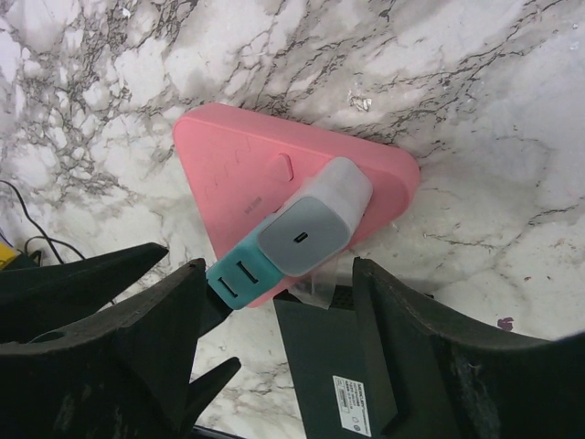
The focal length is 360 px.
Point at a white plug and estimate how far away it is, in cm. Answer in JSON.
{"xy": [315, 224], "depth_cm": 14.1}
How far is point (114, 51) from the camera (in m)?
0.28
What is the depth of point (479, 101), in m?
0.16
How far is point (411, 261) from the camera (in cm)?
20.7
